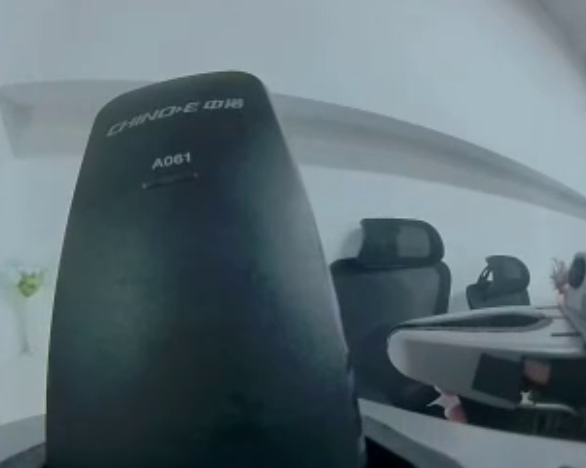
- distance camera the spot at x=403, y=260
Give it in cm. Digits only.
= 102.5
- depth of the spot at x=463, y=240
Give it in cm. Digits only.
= 135.5
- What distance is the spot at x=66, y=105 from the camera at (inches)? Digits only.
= 24.6
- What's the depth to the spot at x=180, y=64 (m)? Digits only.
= 0.631
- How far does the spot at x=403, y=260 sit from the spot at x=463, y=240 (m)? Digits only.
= 0.541
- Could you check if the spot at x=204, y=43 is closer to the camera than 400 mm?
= no
